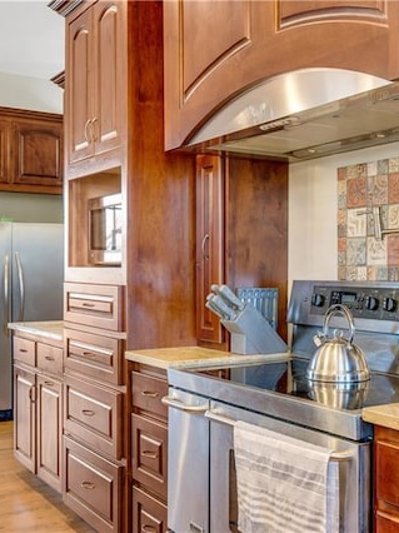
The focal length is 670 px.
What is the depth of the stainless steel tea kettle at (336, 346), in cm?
195.6
